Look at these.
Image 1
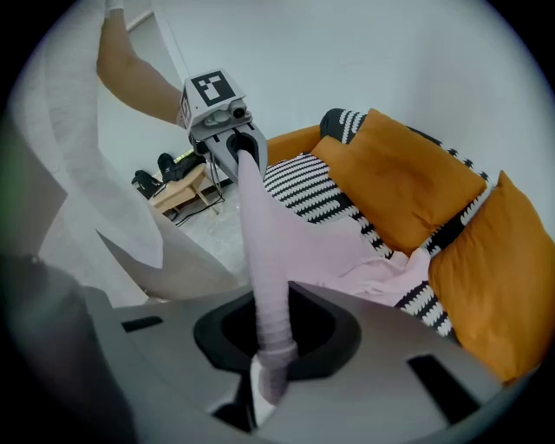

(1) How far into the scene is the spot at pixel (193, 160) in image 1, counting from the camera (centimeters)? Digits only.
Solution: 126.9
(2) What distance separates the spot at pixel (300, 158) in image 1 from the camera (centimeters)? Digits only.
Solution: 89.2
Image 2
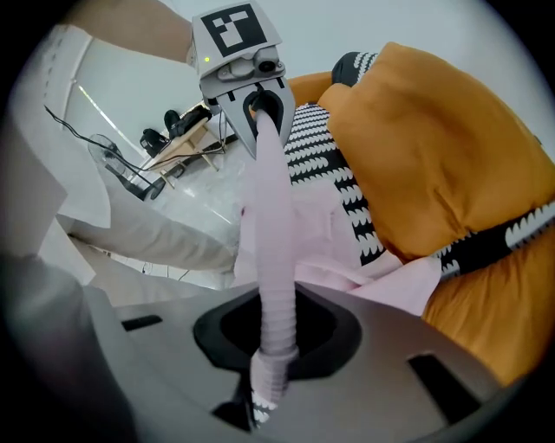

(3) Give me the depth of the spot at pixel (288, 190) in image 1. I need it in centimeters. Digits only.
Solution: 69.2
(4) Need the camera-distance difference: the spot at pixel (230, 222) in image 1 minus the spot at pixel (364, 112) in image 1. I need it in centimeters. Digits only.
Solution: 71.4
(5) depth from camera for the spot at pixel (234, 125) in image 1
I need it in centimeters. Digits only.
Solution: 18.2
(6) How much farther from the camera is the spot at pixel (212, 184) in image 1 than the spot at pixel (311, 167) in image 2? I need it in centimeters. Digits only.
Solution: 124.2
